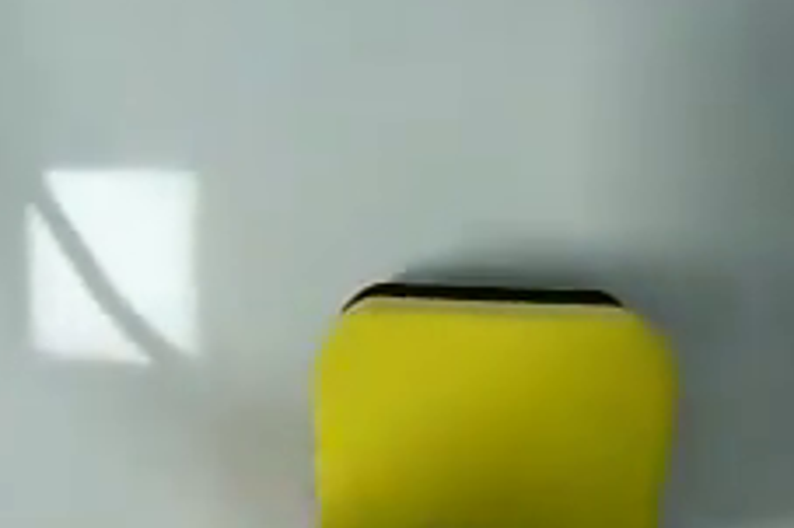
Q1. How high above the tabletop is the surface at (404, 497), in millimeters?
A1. 38 mm.

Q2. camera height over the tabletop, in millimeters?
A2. 127 mm.

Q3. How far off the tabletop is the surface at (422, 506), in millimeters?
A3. 38 mm.

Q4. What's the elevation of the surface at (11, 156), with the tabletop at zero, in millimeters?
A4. 0 mm.

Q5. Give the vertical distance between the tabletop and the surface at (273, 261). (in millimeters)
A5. 0 mm.

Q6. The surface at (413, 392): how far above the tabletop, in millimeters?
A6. 36 mm.

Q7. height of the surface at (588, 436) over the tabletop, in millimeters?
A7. 38 mm.

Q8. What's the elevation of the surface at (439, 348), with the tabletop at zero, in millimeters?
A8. 36 mm.

